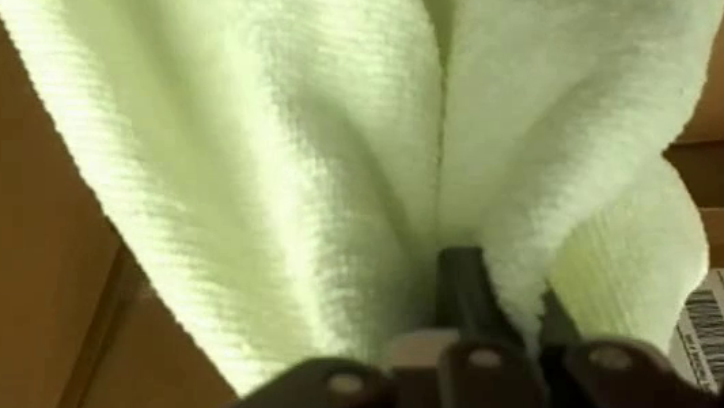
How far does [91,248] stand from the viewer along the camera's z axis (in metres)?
0.558

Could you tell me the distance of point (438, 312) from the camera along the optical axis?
0.527 ft

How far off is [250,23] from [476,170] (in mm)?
47

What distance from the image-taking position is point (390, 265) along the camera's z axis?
6.63 inches

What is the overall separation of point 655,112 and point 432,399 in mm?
65

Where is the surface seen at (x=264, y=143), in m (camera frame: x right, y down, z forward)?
(-0.017, -0.011, 0.173)

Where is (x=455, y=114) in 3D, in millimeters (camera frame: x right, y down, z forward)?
(16, -16, 174)

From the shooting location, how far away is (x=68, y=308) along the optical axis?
1.694ft

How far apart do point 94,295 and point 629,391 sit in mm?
468

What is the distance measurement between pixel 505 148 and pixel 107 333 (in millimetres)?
419

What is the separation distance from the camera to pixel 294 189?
0.169 meters

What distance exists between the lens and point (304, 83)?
0.175 metres

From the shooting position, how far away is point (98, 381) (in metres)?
0.518

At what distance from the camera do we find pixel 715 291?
1.761 ft

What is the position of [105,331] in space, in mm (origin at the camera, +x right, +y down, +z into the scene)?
(-142, 70, 542)

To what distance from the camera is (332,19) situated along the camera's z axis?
0.577 ft

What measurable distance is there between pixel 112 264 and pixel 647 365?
0.489 meters
